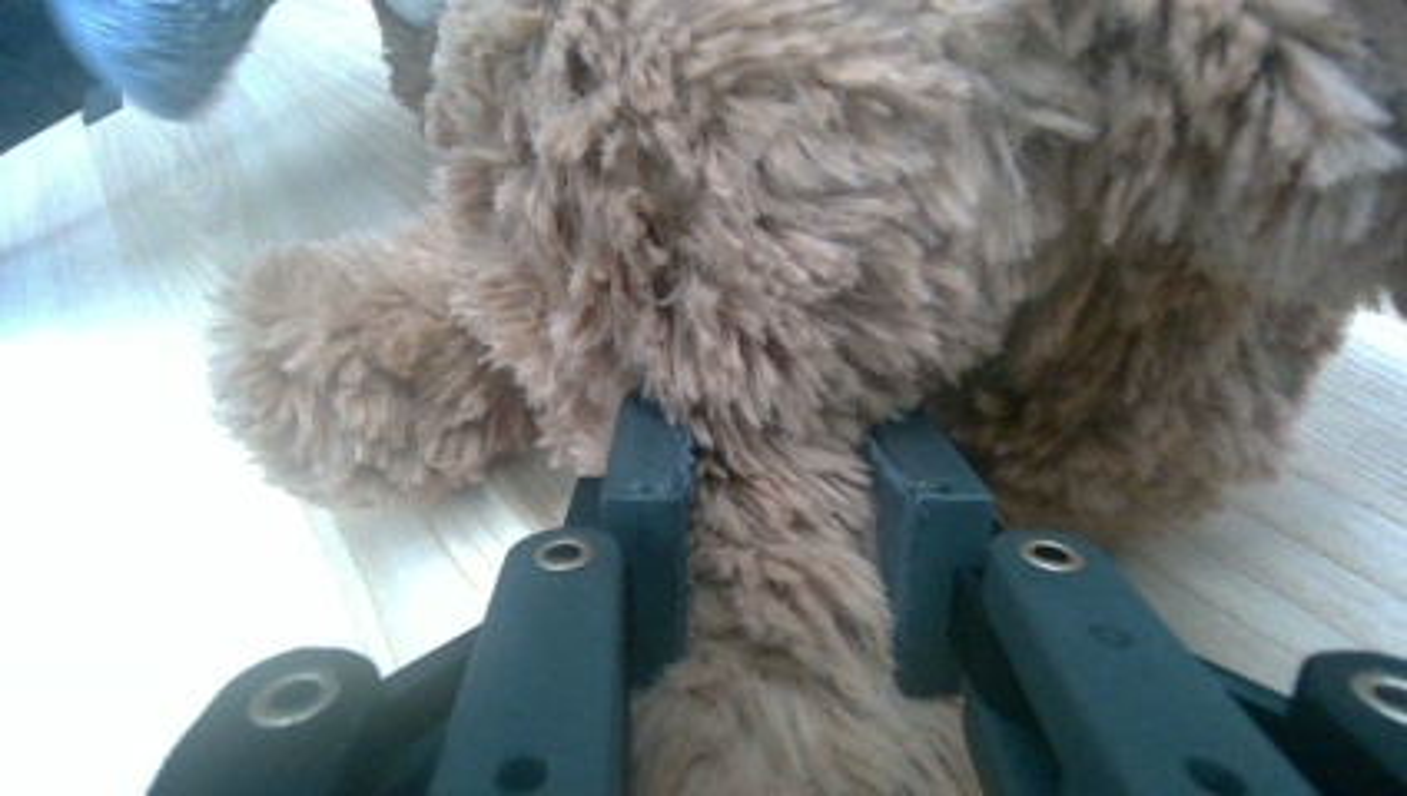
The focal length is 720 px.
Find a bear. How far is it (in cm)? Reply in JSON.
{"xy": [781, 562], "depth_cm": 8.3}
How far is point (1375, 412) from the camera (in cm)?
12.9
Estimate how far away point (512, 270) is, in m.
0.100
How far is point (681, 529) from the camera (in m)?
0.078
